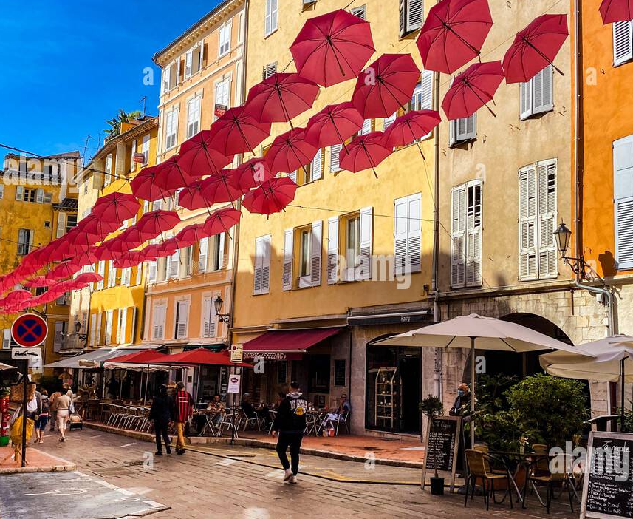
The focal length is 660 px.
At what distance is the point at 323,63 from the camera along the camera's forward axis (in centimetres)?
739

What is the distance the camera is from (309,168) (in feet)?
77.2

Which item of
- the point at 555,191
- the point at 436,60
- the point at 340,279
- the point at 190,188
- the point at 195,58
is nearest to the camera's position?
the point at 436,60

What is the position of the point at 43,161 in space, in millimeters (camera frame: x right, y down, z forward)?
(-23114, -8211, 58878)

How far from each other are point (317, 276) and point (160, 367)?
24.1ft

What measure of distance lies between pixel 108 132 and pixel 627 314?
39495mm

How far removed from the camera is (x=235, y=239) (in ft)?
90.7

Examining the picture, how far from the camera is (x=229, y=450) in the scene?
1659cm

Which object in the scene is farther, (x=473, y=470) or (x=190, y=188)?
(x=190, y=188)

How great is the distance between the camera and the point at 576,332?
13.4 metres

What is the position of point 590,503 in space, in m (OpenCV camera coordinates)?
(2.84, 2.52, 6.49)

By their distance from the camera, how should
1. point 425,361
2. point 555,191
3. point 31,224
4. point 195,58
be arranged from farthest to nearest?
point 31,224
point 195,58
point 425,361
point 555,191

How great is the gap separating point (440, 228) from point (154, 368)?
12.3m

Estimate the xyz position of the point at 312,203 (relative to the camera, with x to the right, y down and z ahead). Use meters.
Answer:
(-0.10, -1.90, 22.93)

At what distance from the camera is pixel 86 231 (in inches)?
486

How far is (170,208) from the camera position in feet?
102

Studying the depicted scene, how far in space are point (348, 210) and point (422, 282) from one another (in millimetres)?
4378

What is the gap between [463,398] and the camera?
11.1m

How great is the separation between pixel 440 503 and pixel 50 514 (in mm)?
5032

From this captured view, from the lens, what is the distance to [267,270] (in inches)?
997

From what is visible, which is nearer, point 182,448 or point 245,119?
point 245,119

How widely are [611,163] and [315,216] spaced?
11191mm

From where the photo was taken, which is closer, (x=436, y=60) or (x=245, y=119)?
(x=436, y=60)
